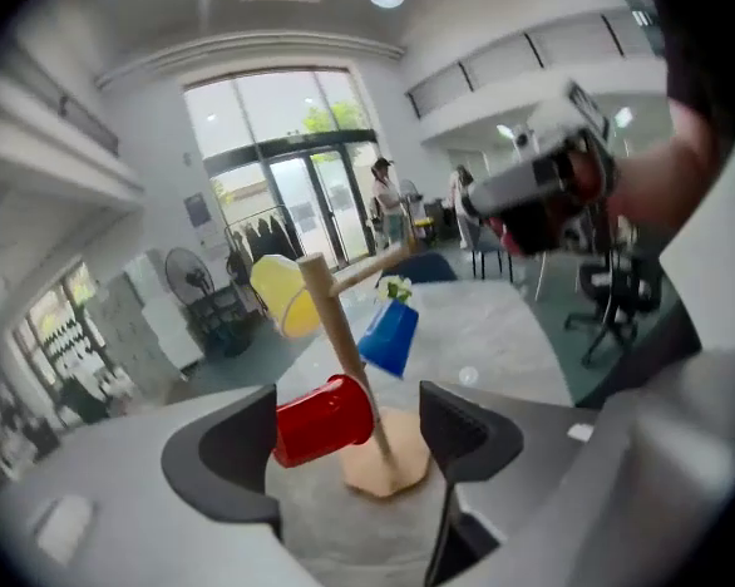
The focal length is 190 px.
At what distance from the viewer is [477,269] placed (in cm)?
240.6

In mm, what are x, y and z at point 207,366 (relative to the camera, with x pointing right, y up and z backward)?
(-2045, -964, -1868)

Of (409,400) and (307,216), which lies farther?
(307,216)

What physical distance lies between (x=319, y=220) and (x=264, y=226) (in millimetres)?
1191

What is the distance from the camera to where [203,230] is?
2.094 meters

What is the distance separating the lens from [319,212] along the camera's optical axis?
133.33 inches

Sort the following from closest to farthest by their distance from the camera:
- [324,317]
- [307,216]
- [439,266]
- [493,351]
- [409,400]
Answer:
[324,317]
[409,400]
[493,351]
[439,266]
[307,216]

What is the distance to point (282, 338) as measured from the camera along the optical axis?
206.8 centimetres

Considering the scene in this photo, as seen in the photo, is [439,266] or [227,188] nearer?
[439,266]

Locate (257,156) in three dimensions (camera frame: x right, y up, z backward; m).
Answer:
(-1.817, 2.350, -2.467)

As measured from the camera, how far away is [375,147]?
3.693 metres

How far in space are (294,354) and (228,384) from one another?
76.0 cm

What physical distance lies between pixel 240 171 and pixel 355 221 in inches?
94.23

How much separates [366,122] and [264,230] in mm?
3475

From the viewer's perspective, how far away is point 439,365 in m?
0.413

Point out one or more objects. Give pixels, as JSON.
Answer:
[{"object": "red cup", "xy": [322, 422]}]

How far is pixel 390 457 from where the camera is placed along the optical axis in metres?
0.251

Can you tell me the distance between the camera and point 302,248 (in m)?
3.338
